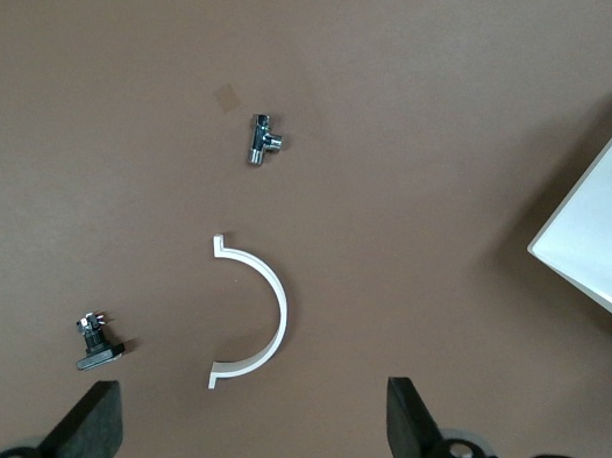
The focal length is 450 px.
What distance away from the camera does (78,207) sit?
55.1 cm

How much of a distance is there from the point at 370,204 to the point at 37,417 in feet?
1.712

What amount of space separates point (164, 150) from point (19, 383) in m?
0.367

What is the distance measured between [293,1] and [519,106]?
296 mm

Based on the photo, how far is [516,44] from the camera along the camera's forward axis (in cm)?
53.4

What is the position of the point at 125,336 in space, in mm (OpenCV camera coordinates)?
(-234, 139, 574)

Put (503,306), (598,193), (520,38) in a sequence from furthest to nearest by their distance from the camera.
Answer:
(503,306), (520,38), (598,193)

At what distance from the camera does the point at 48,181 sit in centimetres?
54.5

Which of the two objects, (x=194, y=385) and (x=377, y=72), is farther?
(x=194, y=385)

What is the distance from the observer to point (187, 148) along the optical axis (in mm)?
543

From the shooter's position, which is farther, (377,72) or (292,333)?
(292,333)

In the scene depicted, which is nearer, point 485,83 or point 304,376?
point 485,83

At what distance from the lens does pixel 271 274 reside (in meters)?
0.555

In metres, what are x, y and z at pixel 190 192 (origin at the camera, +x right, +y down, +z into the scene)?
(-0.143, -0.045, 0.551)

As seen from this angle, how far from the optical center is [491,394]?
0.593 metres

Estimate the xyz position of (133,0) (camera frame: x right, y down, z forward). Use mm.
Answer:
(-205, -272, 518)

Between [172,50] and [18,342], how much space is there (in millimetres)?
426

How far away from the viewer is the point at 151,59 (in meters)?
0.528

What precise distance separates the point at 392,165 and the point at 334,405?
316 millimetres

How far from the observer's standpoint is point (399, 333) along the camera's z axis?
0.580 meters

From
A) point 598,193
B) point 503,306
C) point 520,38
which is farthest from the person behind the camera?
point 503,306

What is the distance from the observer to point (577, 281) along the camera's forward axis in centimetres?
49.1

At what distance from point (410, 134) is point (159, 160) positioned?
306 mm
